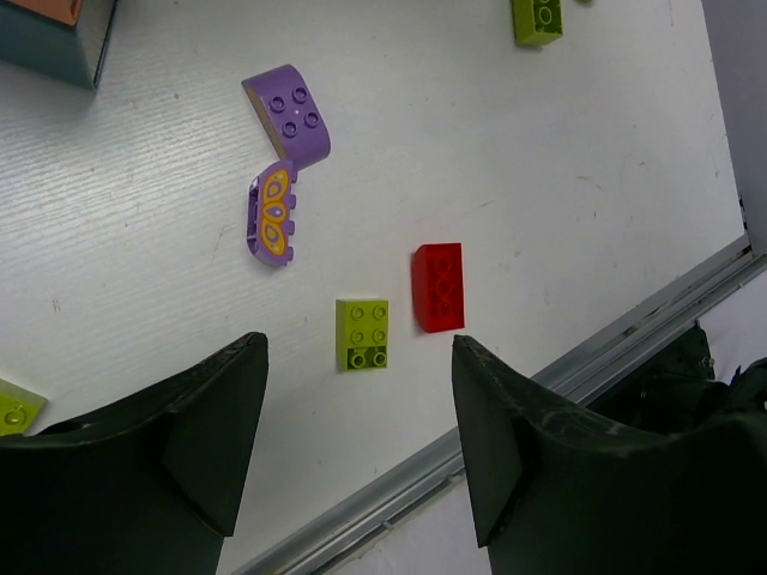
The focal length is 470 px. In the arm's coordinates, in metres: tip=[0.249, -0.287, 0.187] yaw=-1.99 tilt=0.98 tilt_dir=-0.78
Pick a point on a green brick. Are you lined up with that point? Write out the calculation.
Green brick: pixel (542, 32)
Going straight down, the gripper lands at: (243, 317)
Gap right in the image ~ 0.222 m
Gap up in the image ~ 0.224 m
Image right, in the arm's axes = (cos(yaw), sin(yaw)) = (cos(-1.99), sin(-1.99)) = (-0.407, -0.913)
Image up, in the arm's axes = (-sin(yaw), cos(yaw)) = (0.913, -0.407)
Move = gap right * image right + gap up * image up = 0.222 * (-0.407, -0.913) + 0.224 * (0.913, -0.407) = (0.114, -0.294) m
Goal = tip + move = (0.249, -0.287) + (0.114, -0.294) = (0.363, -0.581) m
Distance to move = sqrt(0.114**2 + (-0.294)**2) = 0.315 m
Lined up (within 0.02 m)? 0.315 >= 0.02, so no
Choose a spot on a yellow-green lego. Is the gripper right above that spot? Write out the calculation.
Yellow-green lego: pixel (361, 318)
Going straight down, the gripper lands at: (243, 317)
Gap right in the image ~ 0.072 m
Gap up in the image ~ -0.001 m
Image right, in the arm's axes = (cos(yaw), sin(yaw)) = (cos(-1.99), sin(-1.99)) = (-0.407, -0.913)
Image up, in the arm's axes = (-sin(yaw), cos(yaw)) = (0.913, -0.407)
Move = gap right * image right + gap up * image up = 0.072 * (-0.407, -0.913) + (-0.001) * (0.913, -0.407) = (-0.030, -0.065) m
Goal = tip + move = (0.249, -0.287) + (-0.030, -0.065) = (0.219, -0.352) m
Distance to move = sqrt((-0.030)**2 + (-0.065)**2) = 0.072 m
Lined up (within 0.02 m)? 0.072 >= 0.02, so no
